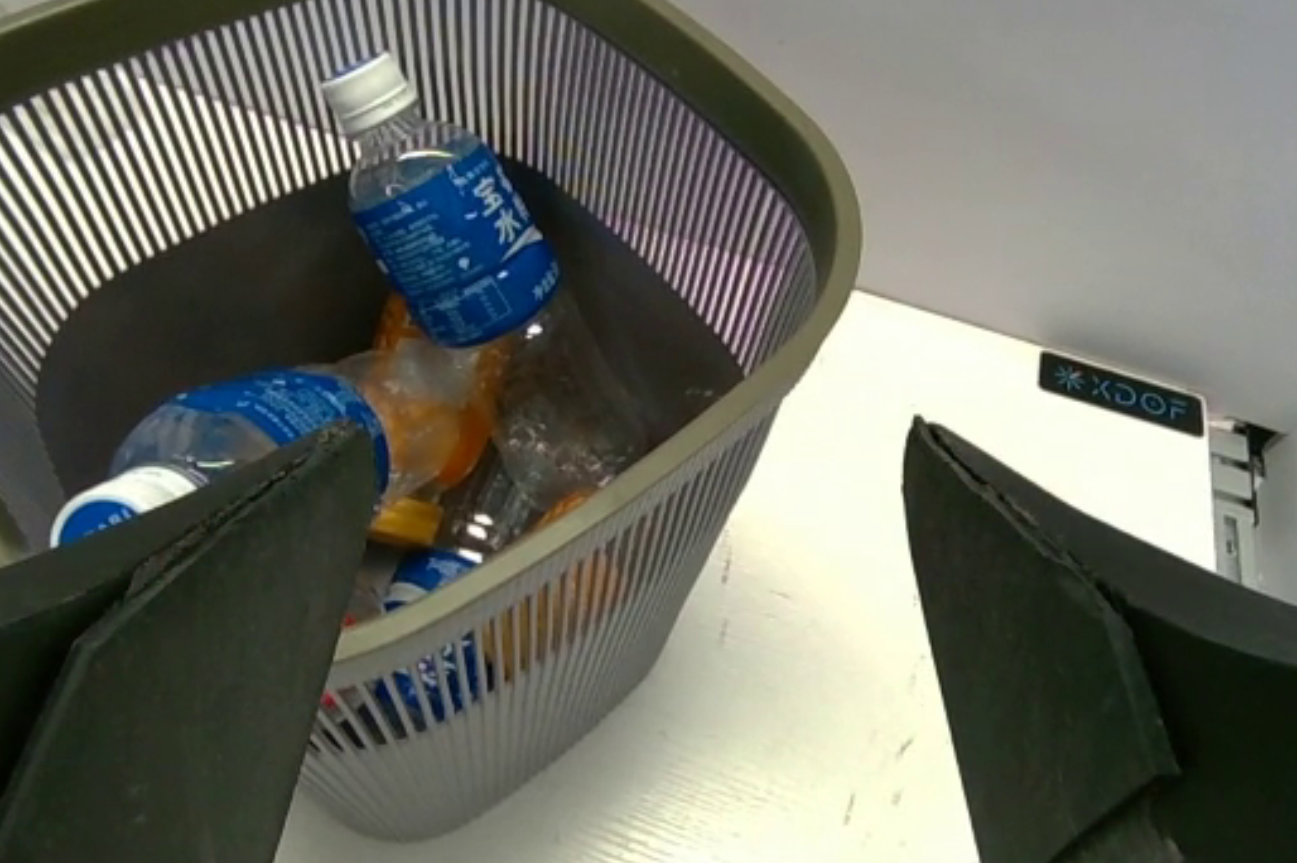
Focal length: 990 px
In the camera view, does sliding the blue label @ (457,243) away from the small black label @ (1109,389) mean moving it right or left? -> Left
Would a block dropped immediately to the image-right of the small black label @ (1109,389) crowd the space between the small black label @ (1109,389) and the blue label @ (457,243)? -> No
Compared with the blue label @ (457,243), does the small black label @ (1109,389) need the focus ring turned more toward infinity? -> Yes
